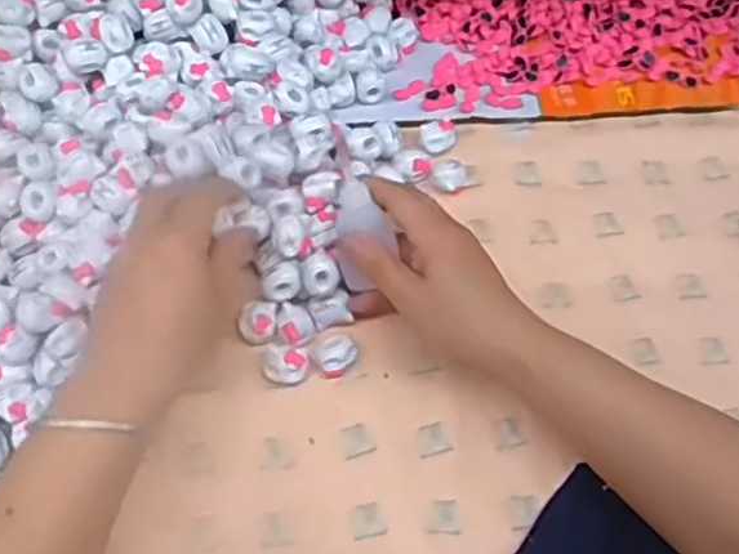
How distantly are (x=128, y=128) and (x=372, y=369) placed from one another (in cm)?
20.3

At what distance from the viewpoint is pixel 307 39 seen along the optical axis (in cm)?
54.0

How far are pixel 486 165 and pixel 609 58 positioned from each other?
12.5 cm

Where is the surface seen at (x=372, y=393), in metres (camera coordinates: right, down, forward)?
(0.002, 0.068, 0.465)

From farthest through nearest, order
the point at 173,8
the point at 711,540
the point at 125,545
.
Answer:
the point at 173,8, the point at 125,545, the point at 711,540

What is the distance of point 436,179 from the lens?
52.3 centimetres

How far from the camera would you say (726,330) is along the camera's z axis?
1.609 feet

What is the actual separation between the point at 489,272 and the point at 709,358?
164mm

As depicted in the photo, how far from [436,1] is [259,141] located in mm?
200

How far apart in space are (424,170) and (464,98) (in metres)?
0.067

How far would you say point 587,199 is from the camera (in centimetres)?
53.4

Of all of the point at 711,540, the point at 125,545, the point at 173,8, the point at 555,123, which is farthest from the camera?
the point at 555,123

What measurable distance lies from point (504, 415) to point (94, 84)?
334 mm

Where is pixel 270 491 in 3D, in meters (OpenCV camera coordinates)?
(-0.054, 0.117, 0.438)

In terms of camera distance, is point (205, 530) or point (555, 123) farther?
point (555, 123)

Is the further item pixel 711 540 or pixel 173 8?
pixel 173 8

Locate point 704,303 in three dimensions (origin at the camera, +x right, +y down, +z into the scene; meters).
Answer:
(0.212, 0.017, 0.500)

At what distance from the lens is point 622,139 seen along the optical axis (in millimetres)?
553

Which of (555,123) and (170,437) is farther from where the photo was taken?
(555,123)

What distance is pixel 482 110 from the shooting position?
549 millimetres

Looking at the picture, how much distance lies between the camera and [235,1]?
1.696 feet

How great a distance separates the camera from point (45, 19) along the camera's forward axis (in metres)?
0.505

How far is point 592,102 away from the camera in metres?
0.555
